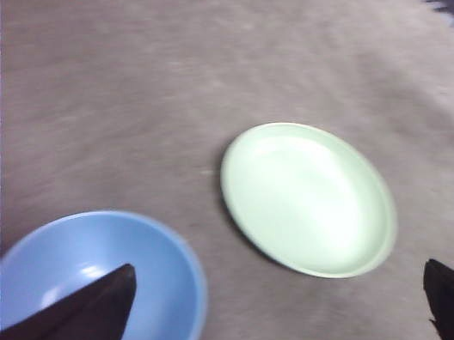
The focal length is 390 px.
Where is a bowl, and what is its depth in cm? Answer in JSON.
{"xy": [156, 293], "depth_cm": 32.0}
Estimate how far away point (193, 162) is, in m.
0.434
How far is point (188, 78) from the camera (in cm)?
51.4
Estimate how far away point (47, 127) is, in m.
0.395
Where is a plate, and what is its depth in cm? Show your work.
Position in the image: (309, 197)
Opposite edges: (241, 133), (375, 268)
Size in the image = sqrt((375 - 241)^2 + (268 - 133)^2) = 190 px
Actual size ≈ 21.0 cm
Distance from the camera = focal length * actual size / size in the image = 390 * 21.0 / 190 = 43.1 cm
